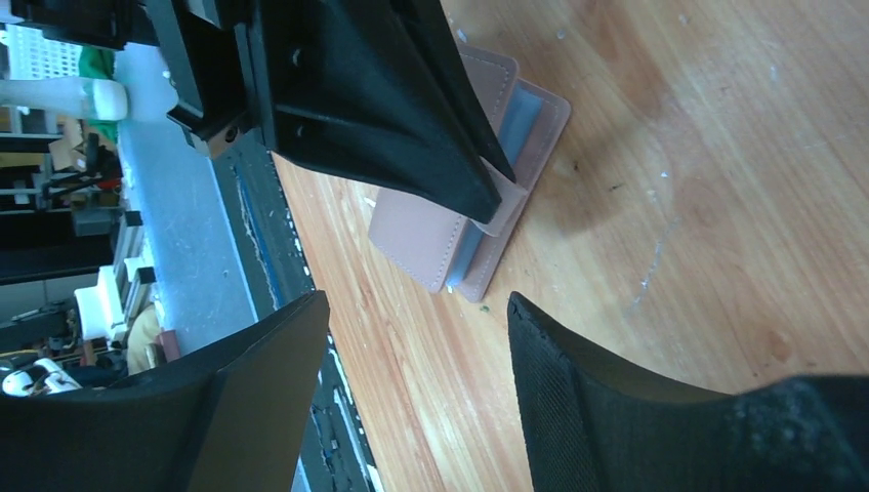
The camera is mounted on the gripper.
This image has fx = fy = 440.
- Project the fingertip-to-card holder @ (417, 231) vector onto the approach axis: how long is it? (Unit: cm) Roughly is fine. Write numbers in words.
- Six centimetres.
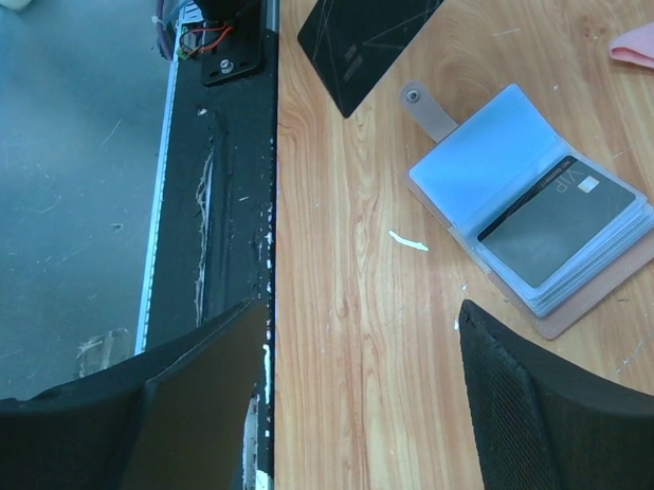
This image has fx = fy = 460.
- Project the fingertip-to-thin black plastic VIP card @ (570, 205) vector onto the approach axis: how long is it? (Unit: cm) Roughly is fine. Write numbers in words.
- Thirteen centimetres.
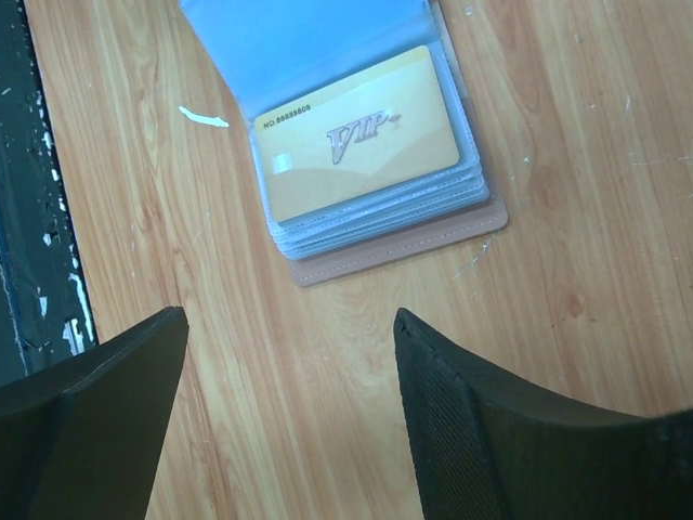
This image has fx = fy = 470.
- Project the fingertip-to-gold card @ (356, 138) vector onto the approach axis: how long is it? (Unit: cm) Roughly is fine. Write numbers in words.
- Nine centimetres.
